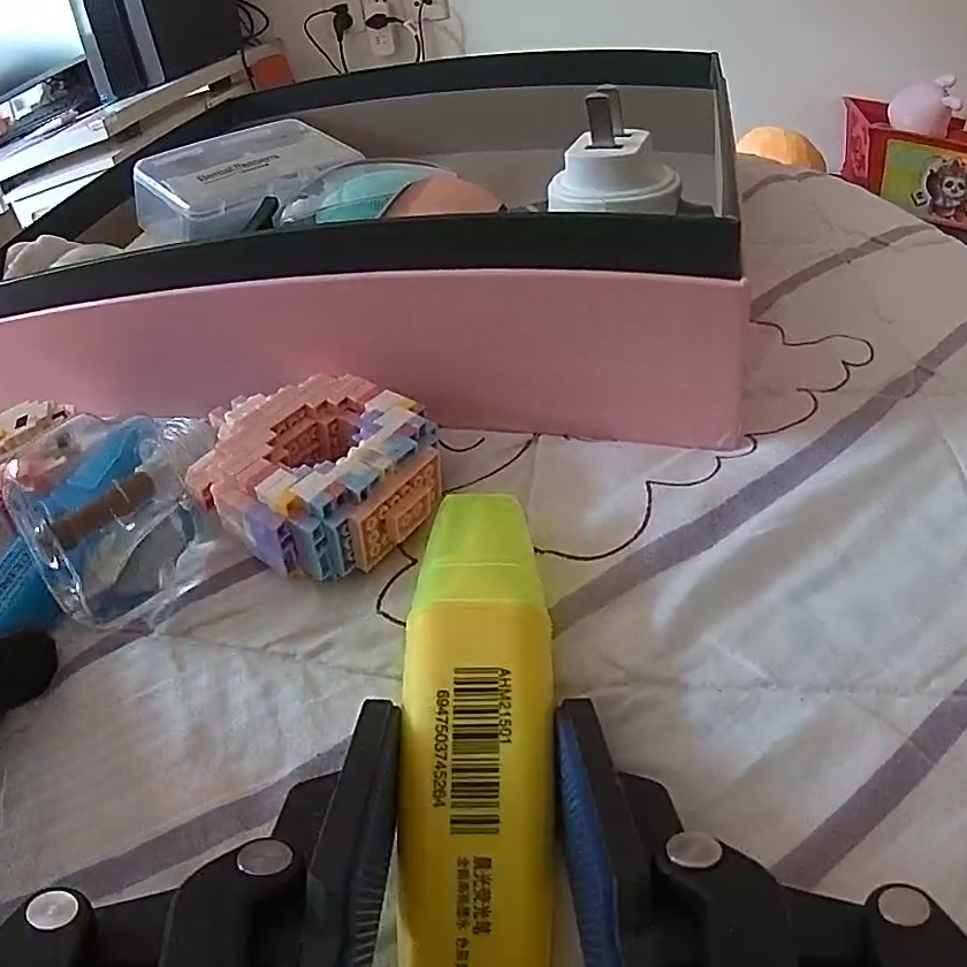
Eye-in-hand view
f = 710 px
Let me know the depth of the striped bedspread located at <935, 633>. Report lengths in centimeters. 11.7
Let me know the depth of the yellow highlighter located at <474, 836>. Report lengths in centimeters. 9.8
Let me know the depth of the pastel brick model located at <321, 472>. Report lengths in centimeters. 14.7
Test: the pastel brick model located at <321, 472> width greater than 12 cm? No.
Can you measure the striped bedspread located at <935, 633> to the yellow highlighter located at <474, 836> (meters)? 0.095
